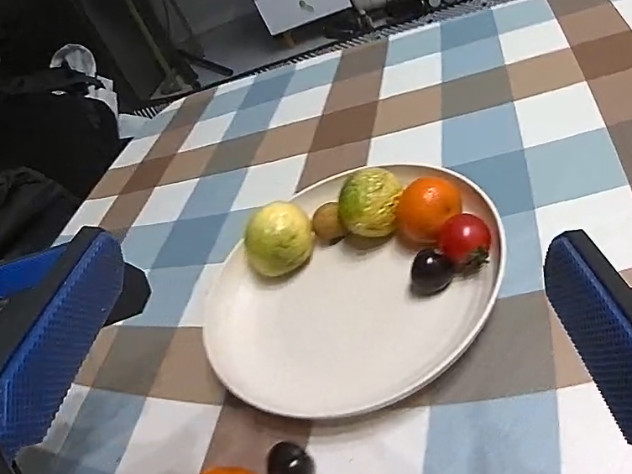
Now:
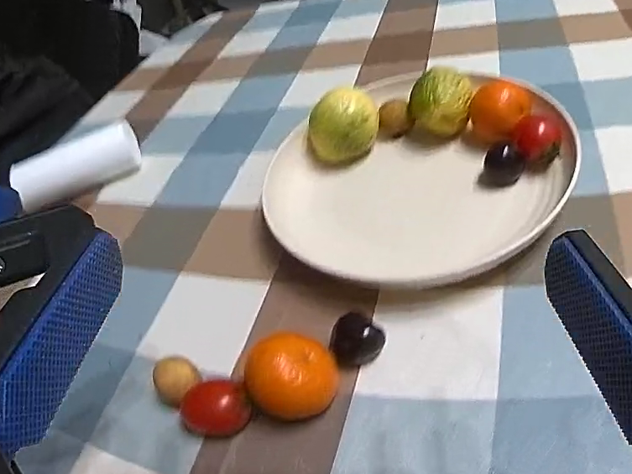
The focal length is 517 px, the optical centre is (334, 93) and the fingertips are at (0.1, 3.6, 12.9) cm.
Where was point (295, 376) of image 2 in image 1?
out of view
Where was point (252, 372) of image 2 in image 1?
out of view
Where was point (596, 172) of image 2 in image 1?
[532, 261]
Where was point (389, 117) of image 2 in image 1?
[321, 225]
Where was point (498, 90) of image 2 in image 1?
[423, 189]
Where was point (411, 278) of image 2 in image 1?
[337, 410]
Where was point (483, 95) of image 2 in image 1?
[408, 197]
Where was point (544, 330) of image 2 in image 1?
[464, 450]
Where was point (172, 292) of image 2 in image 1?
[141, 417]
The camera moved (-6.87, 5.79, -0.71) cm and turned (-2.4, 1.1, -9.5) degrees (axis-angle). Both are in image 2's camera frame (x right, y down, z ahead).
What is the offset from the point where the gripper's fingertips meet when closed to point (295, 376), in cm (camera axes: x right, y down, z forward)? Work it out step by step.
In image 1: out of view, so can't triangulate
Depth by eye ~ 19.2 cm
Right of the camera ~ -1.6 cm
Down from the camera ~ 11.8 cm
From the fingertips = (right, down, depth) - fingertips = (-1.6, 11.8, 19.2) - (0.1, 3.6, 12.9) = (-1.7, 8.2, 6.3) cm
If I closed now, would that point be between the fingertips? no
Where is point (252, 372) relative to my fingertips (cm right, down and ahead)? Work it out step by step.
In image 1: out of view, so can't triangulate
Depth by eye ~ 19.8 cm
Right of the camera ~ -3.6 cm
Down from the camera ~ 12.1 cm
From the fingertips = (right, down, depth) - fingertips = (-3.6, 12.1, 19.8) - (0.1, 3.6, 12.9) = (-3.7, 8.5, 6.9) cm
If I closed now, would that point be between the fingertips? no
